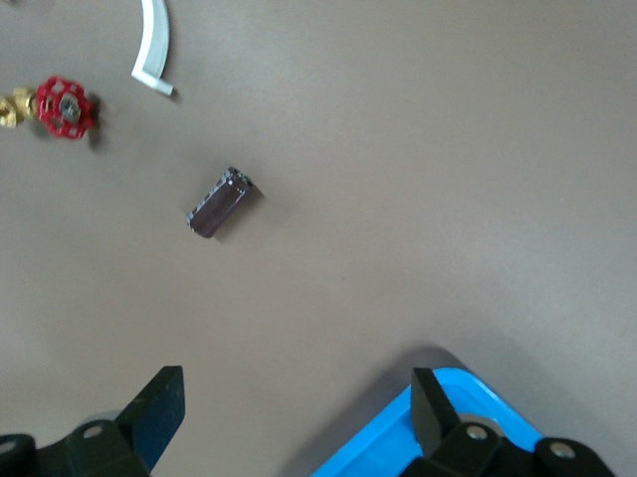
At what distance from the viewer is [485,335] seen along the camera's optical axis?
1.131 feet

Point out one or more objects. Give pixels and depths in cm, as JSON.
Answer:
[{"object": "capacitor", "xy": [220, 204], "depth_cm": 32.5}]

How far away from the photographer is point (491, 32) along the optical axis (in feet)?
1.011

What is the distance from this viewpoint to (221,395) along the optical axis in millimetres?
382

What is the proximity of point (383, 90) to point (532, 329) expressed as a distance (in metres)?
0.246

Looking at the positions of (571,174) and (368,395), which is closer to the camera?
(571,174)

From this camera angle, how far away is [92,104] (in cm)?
34.8

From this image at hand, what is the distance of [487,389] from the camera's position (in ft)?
1.055

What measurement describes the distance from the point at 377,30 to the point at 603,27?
0.174 m

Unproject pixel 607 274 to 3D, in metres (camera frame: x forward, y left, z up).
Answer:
(0.326, -0.244, -0.027)

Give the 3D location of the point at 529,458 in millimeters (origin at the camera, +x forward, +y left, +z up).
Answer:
(100, -54, -57)

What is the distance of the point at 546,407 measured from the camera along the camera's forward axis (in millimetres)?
348

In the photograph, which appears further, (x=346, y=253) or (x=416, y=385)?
(x=346, y=253)

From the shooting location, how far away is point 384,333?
354mm

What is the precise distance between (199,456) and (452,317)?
29.2 cm

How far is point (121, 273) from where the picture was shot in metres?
0.375

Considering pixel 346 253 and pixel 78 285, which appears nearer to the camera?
pixel 346 253

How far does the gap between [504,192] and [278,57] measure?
0.736ft
